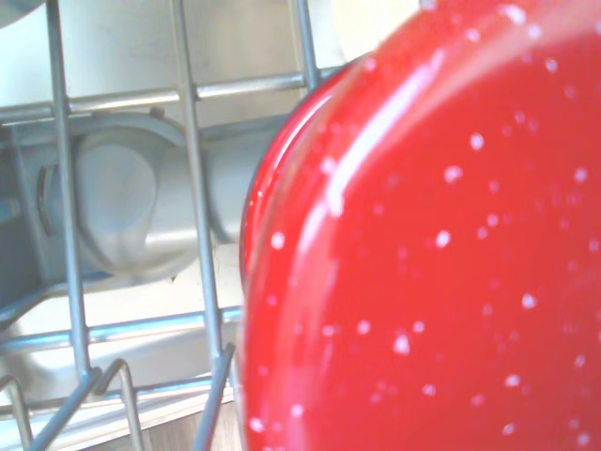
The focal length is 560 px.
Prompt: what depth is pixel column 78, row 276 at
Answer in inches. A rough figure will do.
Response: Roughly 5 in.

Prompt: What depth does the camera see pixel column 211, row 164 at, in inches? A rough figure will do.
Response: Roughly 6 in from the viewpoint.

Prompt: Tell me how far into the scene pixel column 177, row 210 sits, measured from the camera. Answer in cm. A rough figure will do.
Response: It's roughly 15 cm from the lens.

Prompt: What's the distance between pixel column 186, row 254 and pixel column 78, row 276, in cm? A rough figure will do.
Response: Roughly 3 cm in a straight line.

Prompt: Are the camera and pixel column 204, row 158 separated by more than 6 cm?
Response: yes

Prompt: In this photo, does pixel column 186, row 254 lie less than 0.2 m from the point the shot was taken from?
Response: yes

